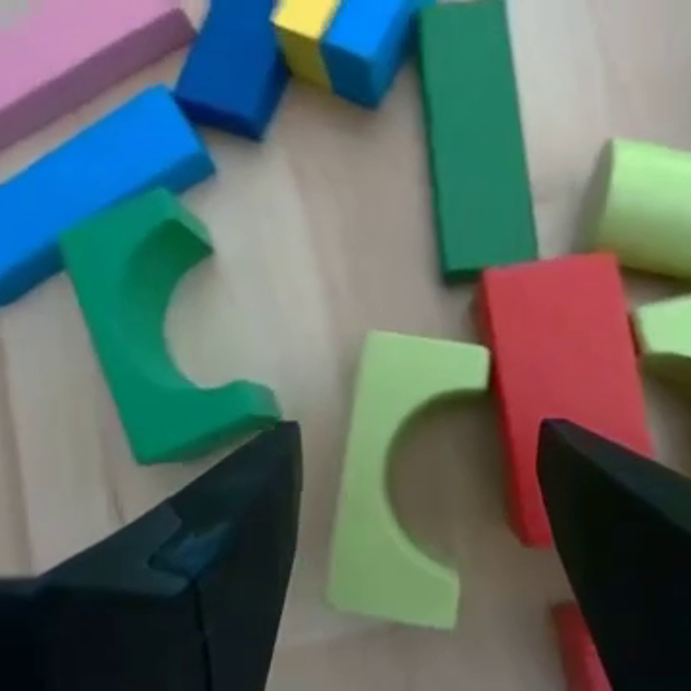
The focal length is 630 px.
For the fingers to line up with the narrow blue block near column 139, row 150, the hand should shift 7.2 cm left.
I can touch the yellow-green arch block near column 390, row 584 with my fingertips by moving 0.5 cm left, 3.7 cm down and 0.9 cm forward.
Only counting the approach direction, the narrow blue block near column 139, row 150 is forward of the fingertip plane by 8.1 cm.
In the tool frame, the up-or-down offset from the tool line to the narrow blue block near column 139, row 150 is 4.6 cm up.
